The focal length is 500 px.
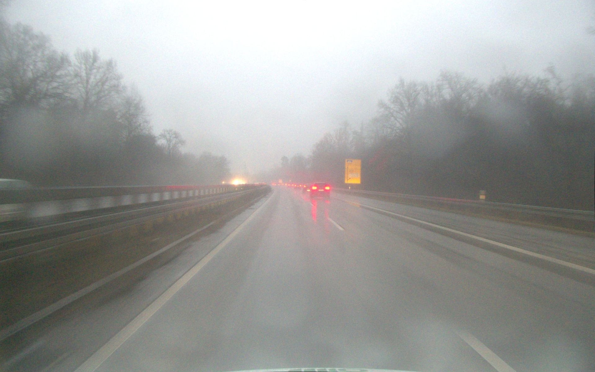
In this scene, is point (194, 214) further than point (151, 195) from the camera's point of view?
Yes

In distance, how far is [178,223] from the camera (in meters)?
16.4

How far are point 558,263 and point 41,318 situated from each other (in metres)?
9.35

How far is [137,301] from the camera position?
256 inches

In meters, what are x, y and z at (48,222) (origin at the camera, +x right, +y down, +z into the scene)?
(-4.30, 0.64, 8.45)

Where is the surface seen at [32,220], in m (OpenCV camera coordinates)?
(-3.95, 0.52, 7.31)

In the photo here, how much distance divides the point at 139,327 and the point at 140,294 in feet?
5.30

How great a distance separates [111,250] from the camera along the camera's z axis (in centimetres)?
1010

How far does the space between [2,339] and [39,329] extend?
0.51 m

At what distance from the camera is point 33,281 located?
6721mm

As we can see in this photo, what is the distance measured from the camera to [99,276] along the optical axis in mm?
7472

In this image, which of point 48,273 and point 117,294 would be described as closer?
point 117,294

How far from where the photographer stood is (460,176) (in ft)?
137

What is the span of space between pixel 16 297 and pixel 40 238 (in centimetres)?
137

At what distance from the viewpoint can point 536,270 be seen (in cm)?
923

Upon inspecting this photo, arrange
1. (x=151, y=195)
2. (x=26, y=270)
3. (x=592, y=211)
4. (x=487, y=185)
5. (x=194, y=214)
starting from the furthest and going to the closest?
(x=487, y=185), (x=592, y=211), (x=194, y=214), (x=151, y=195), (x=26, y=270)

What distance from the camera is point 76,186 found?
863 centimetres

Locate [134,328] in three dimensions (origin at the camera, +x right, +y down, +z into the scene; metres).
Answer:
(-1.79, 1.48, 5.34)

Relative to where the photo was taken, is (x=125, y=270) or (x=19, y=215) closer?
(x=19, y=215)

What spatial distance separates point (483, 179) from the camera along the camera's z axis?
85.4 feet

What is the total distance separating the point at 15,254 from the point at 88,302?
103 centimetres

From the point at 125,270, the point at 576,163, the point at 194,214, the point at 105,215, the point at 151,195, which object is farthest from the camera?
the point at 576,163

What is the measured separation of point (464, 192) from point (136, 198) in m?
18.7
